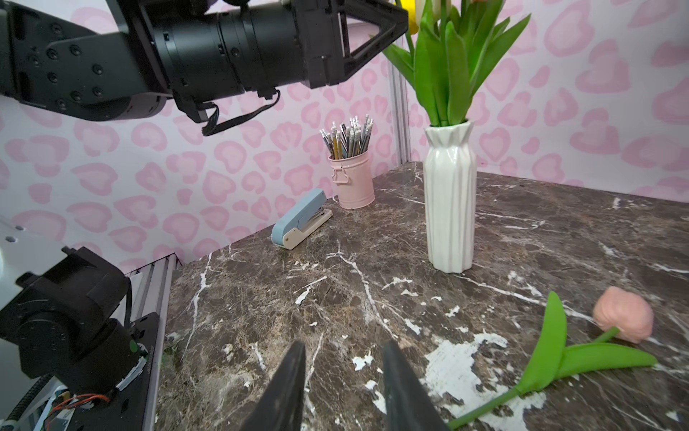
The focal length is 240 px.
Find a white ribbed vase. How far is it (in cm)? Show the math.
Pixel: (449, 209)
Opposite edges: (448, 126), (453, 272)
Size in pixels = sqrt((453 - 448)^2 + (272 - 126)^2) = 146 px
True size: about 17.8 cm
Depth = focal length * true size / size in pixels = 240 * 17.8 / 146 = 29.3 cm
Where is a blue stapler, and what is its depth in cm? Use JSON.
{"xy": [300, 219], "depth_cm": 48.6}
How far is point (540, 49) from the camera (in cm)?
45.4
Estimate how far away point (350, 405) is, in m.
0.221
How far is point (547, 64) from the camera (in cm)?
45.3
